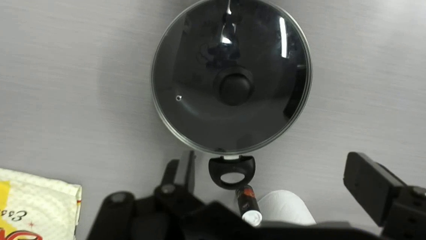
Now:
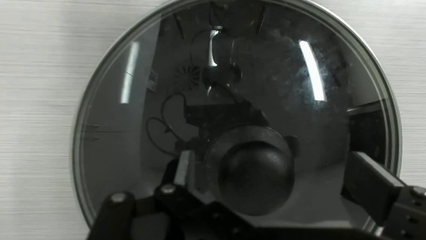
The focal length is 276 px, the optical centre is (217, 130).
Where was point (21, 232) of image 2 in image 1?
[98, 107]
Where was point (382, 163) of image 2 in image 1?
[301, 97]
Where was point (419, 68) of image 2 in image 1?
[356, 48]
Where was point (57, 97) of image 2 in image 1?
[130, 28]
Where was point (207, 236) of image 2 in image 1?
on the gripper
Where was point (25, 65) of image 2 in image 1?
[113, 4]
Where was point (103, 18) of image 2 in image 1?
out of view
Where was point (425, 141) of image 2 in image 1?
[349, 95]
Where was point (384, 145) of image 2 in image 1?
[304, 89]
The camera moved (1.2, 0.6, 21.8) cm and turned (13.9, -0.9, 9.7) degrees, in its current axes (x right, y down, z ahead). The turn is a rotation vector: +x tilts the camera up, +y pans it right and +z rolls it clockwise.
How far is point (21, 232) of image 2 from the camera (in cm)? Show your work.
Same point in image 1: (98, 107)
Lens distortion: small
With the camera's turn undone = (98, 107) rotated by (-13.9, 0.9, -9.7) degrees = (105, 194)
Disparity in x = 105 - 21 = 84 px
Pixels from centre = 105 - 217 = -112 px
Depth = (focal length * move right - pixels from centre * move ahead) / disparity = (276 * 1.2 - (-112) * 21.8) / 84 = (331.2 - (-2441.6)) / 84 = 2772.8 / 84 = 33.0 cm
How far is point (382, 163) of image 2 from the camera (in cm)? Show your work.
Same point in image 1: (301, 97)
Lens distortion: small
With the camera's turn undone = (301, 97) rotated by (-13.9, 0.9, -9.7) degrees = (304, 150)
Disparity in x = 304 - 382 = -78 px
Pixels from centre = 304 - 217 = 87 px
Depth = (focal length * move right - pixels from centre * move ahead) / disparity = (276 * 1.2 - 87 * 21.8) / (-78) = (331.2 - 1896.6) / (-78) = -1565.4 / (-78) = 20.1 cm
